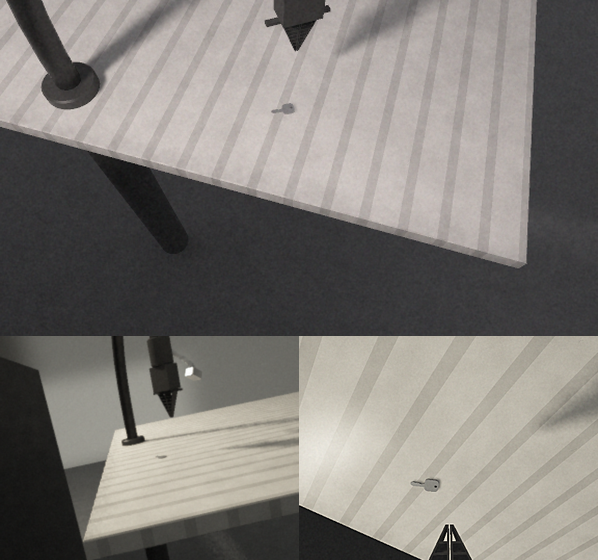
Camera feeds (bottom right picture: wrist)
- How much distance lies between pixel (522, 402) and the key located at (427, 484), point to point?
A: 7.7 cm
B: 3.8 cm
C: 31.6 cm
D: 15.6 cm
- D
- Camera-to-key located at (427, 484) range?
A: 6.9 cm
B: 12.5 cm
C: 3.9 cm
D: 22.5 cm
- D
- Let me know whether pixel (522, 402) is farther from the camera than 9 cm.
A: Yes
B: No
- A
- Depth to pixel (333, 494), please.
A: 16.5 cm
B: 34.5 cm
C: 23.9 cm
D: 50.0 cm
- C
